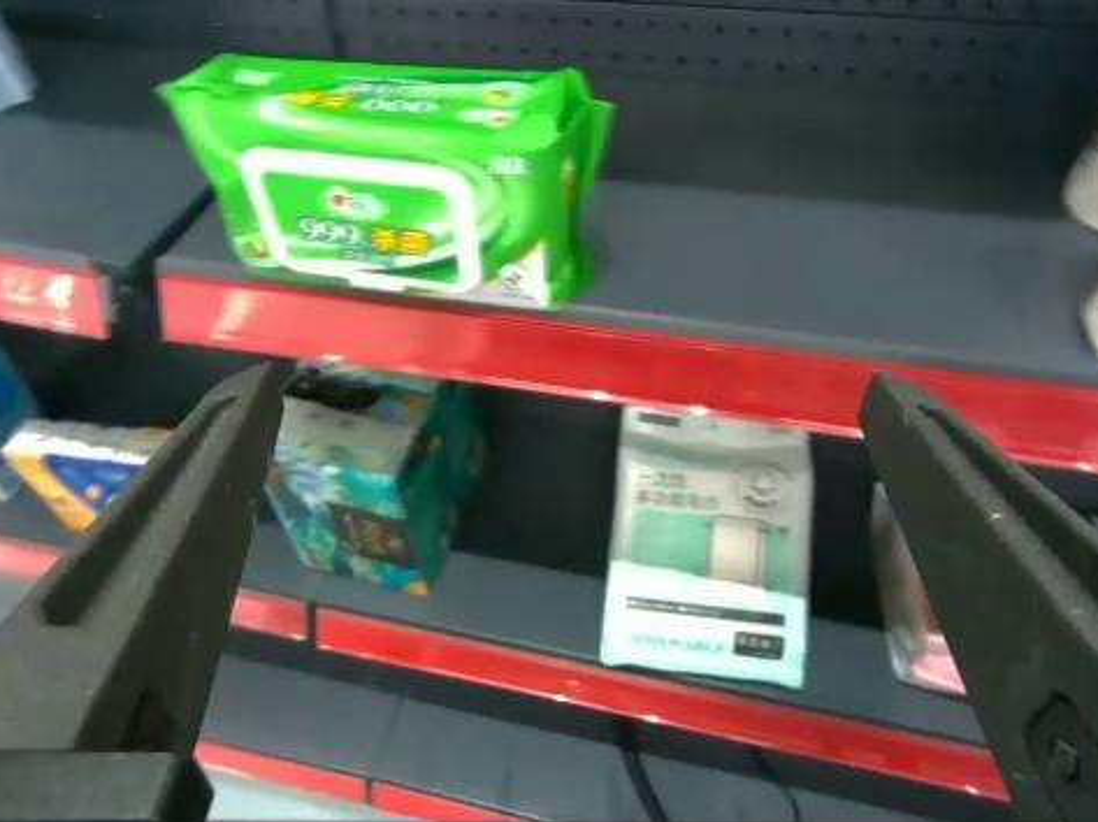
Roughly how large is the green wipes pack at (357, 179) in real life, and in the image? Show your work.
Real size ≈ 17.8 cm
Endpoints: (206, 173), (588, 190)
Size in pixels = √((588 − 206)² + (190 − 173)²) = 382 px
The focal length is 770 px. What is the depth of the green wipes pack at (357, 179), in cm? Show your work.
Depth = focal length × real size / size in pixels = 770 × 17.8 / 382 = 35.9 cm
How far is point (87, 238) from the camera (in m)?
0.423
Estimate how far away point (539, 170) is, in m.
0.323
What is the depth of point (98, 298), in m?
0.413
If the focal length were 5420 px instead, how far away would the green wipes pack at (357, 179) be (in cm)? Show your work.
Depth = focal length × real size / size in pixels = 5420 × 17.8 / 382 = 252.6 cm
